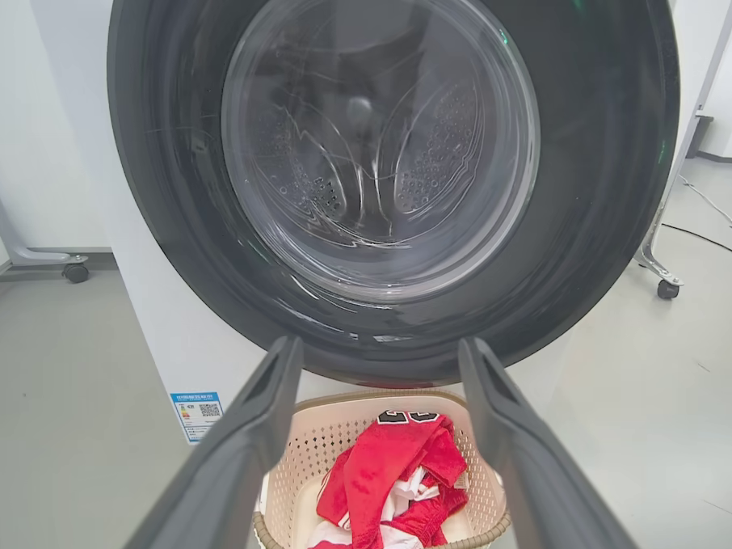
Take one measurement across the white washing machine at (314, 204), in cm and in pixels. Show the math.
Physical size ≈ 52.9 cm
Endpoints: (97, 204), (658, 204)
Size in pixels = 658 - 97 = 561 px
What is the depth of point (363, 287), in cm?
47.1
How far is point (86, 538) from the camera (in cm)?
50.1
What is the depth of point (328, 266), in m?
0.48
